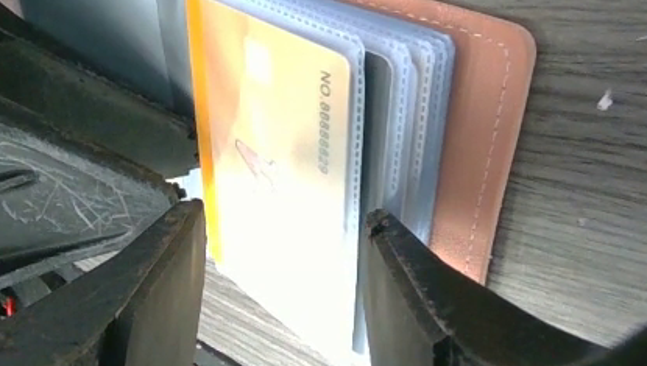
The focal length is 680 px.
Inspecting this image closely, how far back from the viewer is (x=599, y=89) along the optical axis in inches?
4.61

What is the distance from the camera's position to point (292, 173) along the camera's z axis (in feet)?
0.52

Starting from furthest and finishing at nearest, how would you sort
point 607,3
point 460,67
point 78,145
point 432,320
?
1. point 78,145
2. point 460,67
3. point 607,3
4. point 432,320

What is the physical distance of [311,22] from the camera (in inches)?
5.41

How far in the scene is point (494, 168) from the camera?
0.444 ft

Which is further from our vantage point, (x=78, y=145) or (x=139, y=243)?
(x=78, y=145)

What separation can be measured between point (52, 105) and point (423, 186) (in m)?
0.10

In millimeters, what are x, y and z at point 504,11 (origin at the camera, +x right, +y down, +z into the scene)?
(33, -31, 122)

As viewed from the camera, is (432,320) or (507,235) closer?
(432,320)

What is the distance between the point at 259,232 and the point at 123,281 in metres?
0.08

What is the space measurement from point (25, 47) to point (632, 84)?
0.484 feet

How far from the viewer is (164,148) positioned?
185 mm

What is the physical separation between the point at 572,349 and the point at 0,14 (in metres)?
0.17

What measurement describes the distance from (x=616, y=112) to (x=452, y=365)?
0.223 feet

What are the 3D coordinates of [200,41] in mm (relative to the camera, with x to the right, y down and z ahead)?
(-30, -35, 163)

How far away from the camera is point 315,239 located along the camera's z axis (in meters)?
0.16

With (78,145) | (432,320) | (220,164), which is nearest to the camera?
(432,320)

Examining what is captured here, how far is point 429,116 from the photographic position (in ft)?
0.44

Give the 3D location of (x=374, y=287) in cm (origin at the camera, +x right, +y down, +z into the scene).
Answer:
(0.9, 1.8, 11.9)

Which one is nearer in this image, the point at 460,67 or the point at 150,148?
the point at 460,67

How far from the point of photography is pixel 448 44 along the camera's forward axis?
0.13 metres

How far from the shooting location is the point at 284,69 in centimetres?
14.5

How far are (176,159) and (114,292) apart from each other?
0.10 m
